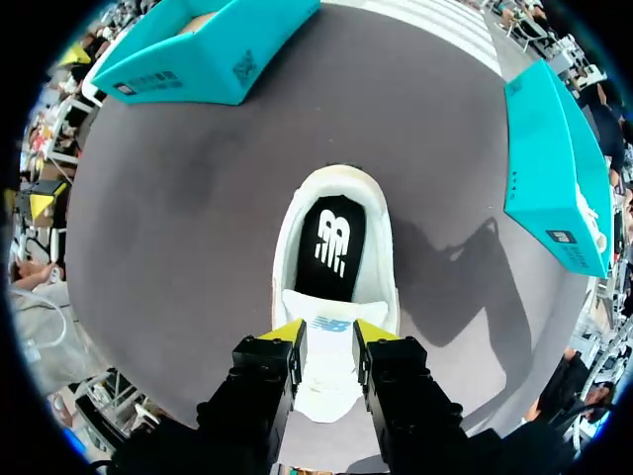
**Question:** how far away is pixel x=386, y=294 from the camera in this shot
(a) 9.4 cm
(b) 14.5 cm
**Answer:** b

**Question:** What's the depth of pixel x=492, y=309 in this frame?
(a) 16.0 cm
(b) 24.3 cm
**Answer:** b

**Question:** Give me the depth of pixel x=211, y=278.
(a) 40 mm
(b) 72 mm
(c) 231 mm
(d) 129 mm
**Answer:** c

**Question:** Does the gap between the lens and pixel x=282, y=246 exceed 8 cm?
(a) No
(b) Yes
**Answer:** b

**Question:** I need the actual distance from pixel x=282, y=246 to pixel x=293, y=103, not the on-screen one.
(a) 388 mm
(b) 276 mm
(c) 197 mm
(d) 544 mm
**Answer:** c

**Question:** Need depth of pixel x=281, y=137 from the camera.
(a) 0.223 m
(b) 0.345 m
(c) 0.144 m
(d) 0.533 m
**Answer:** a

